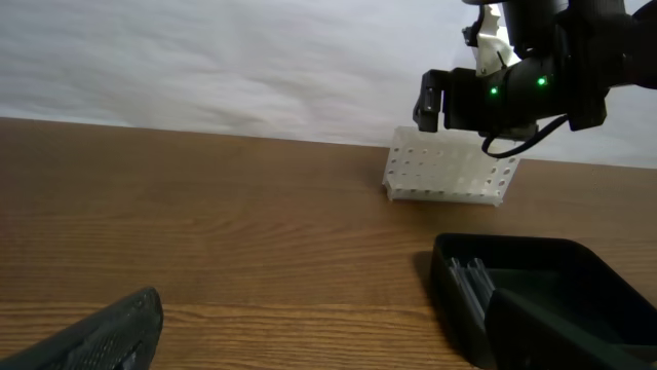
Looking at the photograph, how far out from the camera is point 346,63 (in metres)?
0.573

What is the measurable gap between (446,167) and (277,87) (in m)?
0.315

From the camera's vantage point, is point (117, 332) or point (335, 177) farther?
point (335, 177)

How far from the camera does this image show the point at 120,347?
0.080 meters

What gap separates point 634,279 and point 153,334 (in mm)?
527

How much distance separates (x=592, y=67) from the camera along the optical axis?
24.1 centimetres

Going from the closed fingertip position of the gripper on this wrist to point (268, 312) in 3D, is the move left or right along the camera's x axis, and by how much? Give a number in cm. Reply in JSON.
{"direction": "left", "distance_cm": 4.8}

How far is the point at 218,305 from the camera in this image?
0.296m

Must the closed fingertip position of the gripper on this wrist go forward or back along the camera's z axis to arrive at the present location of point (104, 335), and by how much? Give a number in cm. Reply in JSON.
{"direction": "back", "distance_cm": 2.4}

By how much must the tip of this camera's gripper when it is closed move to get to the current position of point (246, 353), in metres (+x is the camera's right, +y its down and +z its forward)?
(-0.060, 0.096, 0.164)

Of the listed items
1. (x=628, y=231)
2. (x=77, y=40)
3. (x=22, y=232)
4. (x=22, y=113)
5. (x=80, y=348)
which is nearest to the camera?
(x=80, y=348)

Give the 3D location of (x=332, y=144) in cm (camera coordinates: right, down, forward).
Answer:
(1.8, -8.0, 63.6)

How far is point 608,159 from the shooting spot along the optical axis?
712 mm

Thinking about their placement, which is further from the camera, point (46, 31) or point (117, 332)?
point (46, 31)

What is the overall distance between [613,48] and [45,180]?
60.4 cm

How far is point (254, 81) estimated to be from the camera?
1.900 feet

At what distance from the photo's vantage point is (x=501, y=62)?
341 mm

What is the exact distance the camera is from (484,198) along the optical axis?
50.3 centimetres

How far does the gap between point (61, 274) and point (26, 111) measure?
444mm

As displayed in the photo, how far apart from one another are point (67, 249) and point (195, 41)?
0.369 m

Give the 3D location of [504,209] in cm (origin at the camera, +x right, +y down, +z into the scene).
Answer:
(27.8, 3.5, 50.5)

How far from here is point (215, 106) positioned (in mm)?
596

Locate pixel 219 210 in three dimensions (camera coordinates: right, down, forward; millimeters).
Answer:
(-130, 30, 417)

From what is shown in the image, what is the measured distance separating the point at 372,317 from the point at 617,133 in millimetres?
716

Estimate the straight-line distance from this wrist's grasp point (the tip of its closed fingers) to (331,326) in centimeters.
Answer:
21.3

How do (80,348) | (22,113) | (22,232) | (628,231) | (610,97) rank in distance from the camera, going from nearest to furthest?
(80,348)
(22,232)
(628,231)
(22,113)
(610,97)

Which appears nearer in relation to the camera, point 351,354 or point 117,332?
point 117,332
